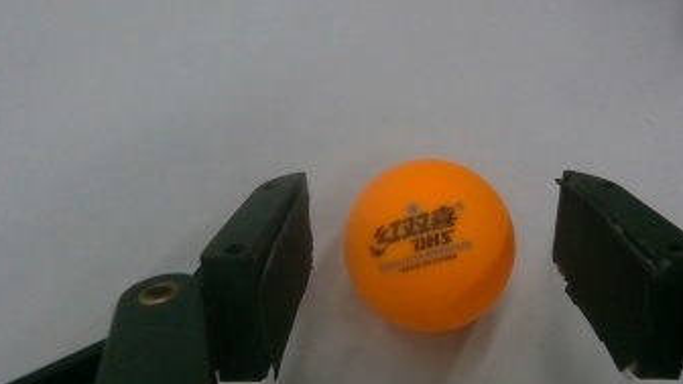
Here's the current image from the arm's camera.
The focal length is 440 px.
Please work out how wide the orange ball at (x=429, y=238) is. -> A gripper closing on the orange ball at (x=429, y=238) needs an opening of about 3.7 cm.
How far is the orange ball at (x=429, y=238) from where the picture was taken? -> In this image, the depth of the orange ball at (x=429, y=238) is roughly 8.7 cm.
